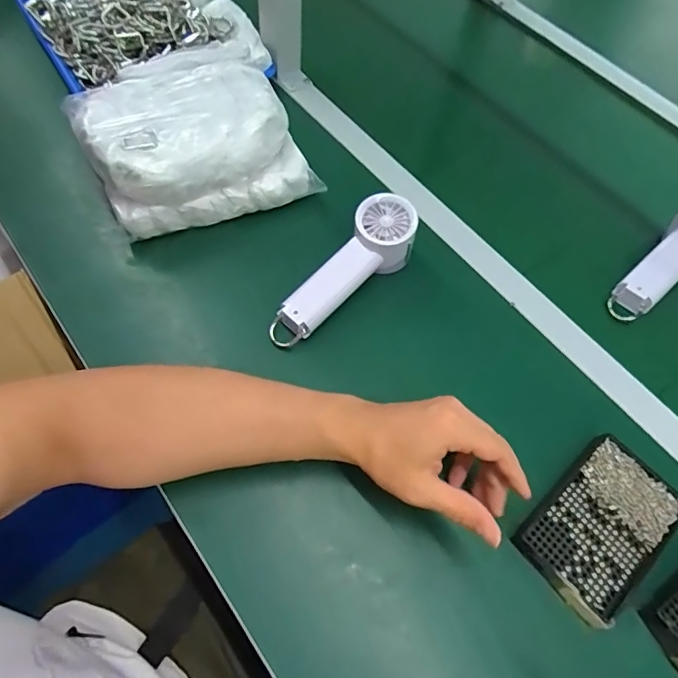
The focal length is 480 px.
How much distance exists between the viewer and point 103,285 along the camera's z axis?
1.683ft

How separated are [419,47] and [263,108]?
911mm

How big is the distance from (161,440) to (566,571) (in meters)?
0.344

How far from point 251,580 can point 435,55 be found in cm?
124.4

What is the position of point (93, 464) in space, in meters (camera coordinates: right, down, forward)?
(-0.185, 0.095, 0.365)

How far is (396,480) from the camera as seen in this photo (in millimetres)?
356

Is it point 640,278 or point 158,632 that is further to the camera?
point 640,278

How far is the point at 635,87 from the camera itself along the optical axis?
2.973 ft

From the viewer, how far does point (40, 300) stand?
0.498 metres

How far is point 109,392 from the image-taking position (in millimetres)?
365

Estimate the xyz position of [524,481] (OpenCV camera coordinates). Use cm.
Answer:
(14.4, 11.1, 37.4)

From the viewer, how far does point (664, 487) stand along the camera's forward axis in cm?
43.0

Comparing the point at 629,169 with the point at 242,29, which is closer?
the point at 242,29

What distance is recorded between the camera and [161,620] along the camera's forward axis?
477 millimetres

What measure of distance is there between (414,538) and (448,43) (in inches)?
45.22

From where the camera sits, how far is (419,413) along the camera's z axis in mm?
371

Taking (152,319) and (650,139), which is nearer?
(152,319)

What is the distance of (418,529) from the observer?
412 mm

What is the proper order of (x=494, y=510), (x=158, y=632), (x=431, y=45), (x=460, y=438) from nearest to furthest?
(x=460, y=438)
(x=494, y=510)
(x=158, y=632)
(x=431, y=45)

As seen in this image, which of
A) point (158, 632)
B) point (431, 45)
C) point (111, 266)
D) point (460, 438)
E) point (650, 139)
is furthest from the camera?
point (431, 45)

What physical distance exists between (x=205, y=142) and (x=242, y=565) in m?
0.396

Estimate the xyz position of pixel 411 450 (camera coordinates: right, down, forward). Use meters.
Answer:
(0.053, 0.081, 0.352)

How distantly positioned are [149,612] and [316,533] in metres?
0.218
